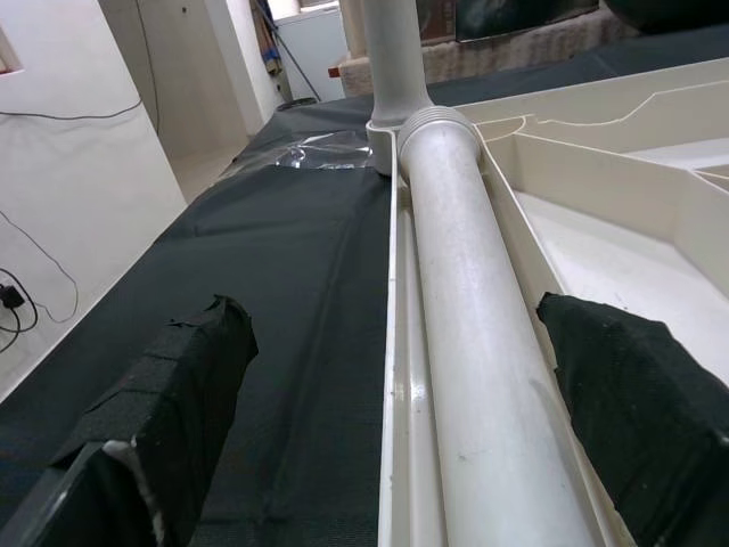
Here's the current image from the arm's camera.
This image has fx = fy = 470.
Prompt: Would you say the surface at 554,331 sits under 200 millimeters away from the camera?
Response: Yep.

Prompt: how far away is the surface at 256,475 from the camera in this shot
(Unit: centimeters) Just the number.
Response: 15.5

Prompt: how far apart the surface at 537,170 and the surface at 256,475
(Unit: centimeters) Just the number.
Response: 22.2

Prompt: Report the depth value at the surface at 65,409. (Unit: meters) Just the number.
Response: 0.207

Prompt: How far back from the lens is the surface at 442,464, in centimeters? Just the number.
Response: 11.8

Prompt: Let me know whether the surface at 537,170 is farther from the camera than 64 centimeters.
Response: Nope.

